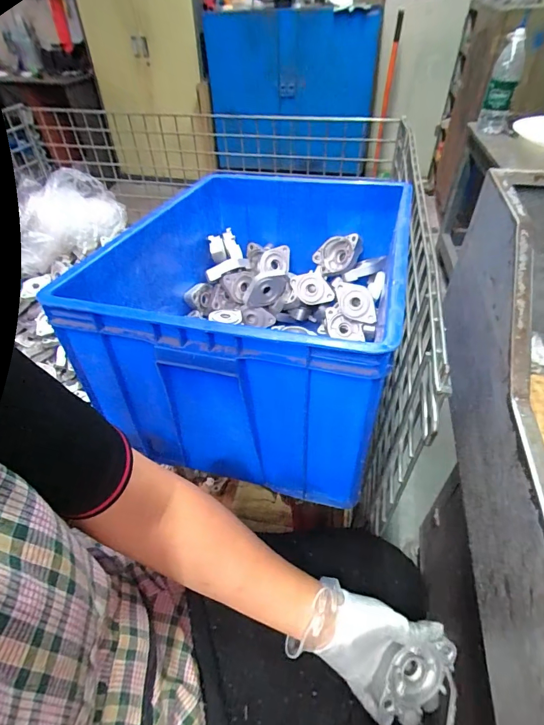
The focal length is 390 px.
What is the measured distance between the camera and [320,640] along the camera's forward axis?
0.402 metres

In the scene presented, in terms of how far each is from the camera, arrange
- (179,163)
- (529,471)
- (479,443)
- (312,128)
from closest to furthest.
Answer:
(529,471)
(479,443)
(312,128)
(179,163)

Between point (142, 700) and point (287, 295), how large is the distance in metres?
0.676

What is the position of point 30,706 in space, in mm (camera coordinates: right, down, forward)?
(-124, 177, 202)

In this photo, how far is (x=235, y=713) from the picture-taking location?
387mm

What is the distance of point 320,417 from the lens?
1.537 ft

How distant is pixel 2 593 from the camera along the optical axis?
19.6 centimetres

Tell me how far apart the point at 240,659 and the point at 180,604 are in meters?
0.085

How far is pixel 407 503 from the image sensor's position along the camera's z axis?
121.9cm

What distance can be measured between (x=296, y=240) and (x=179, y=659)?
2.516 ft

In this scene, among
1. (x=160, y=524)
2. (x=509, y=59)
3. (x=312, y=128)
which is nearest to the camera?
(x=160, y=524)

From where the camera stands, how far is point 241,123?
1.112 m

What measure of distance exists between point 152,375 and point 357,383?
0.254 meters

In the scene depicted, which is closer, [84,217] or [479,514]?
[479,514]

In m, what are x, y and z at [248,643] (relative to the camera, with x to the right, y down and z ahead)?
(-0.026, 0.305, 0.426)

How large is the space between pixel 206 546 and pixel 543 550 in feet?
0.908

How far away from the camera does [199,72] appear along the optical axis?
2.143 meters

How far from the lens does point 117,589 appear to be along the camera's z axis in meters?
0.378

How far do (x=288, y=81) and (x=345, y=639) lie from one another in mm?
2506

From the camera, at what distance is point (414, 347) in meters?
0.502

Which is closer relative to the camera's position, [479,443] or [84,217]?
[479,443]

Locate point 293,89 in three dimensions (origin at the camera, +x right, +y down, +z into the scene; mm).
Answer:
(119, -1517, 2178)

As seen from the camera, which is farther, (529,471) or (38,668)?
(529,471)
